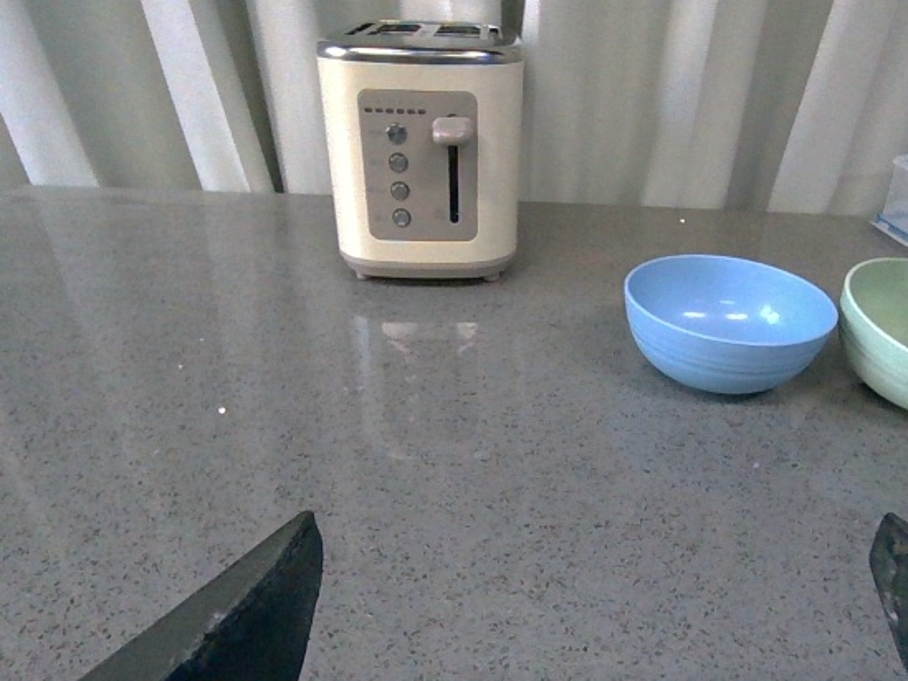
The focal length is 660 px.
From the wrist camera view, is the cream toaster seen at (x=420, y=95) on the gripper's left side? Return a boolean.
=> True
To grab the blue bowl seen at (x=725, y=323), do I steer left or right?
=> Right
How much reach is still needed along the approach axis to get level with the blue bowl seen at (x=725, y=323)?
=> 371 millimeters
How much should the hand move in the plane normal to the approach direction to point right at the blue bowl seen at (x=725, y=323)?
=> 137 millimeters to the right / 126 millimeters down
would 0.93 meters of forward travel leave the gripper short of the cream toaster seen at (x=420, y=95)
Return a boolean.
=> False
